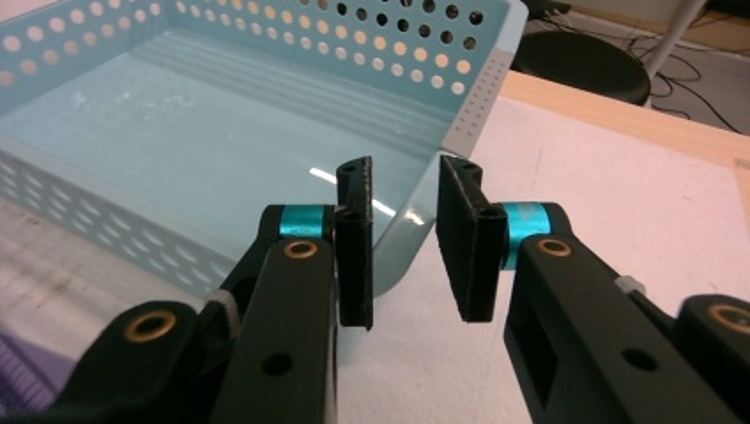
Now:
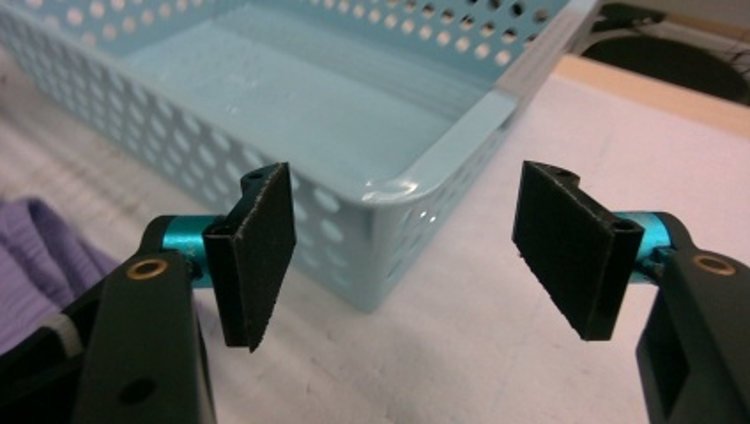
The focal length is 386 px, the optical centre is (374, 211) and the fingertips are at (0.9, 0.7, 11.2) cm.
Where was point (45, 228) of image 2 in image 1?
out of view
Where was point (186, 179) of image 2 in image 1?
[127, 250]
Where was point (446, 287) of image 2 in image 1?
[411, 327]
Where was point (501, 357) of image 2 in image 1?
[469, 392]
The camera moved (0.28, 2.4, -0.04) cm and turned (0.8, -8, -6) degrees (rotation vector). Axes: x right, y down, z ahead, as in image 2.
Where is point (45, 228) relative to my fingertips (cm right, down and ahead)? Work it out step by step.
In image 1: out of view, so can't triangulate
Depth by eye ≈ 17.0 cm
Right of the camera ≈ -14.7 cm
Down from the camera ≈ 0.8 cm
Offset = (right, down, depth) - fingertips = (-14.7, 0.8, 17.0) - (0.9, 0.7, 11.2) = (-15.6, 0.1, 5.8) cm
If I closed now, would that point be between the fingertips? no
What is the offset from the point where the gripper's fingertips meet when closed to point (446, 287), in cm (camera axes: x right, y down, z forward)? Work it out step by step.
In image 1: (411, 327)
Lens distortion: small
Without the rotation = (411, 327) rotated by (-0.8, 8, 6) degrees = (454, 342)
Parallax in y = 342 - 287 = 55 px
Pixels from centre = 342 - 211 = 131 px
Depth = (focal length * move down - pixels from centre * move ahead) / parallax = (386 * 2.4 - 131 * (-0.04)) / 55 = (926.4 - (-5.24)) / 55 = 931.64 / 55 = 16.9 cm
Right of the camera = (x - centre x) * depth / focal length = (446 - 374) * 16.9 / 386 = 3.2 cm
Down from the camera = (y - centre y) * depth / focal length = (287 - 211) * 16.9 / 386 = 3.3 cm
Offset = (right, down, depth) - fingertips = (3.2, 3.3, 16.9) - (0.9, 0.7, 11.2) = (2.3, 2.6, 5.7) cm
If I closed now, would that point be between the fingertips? no
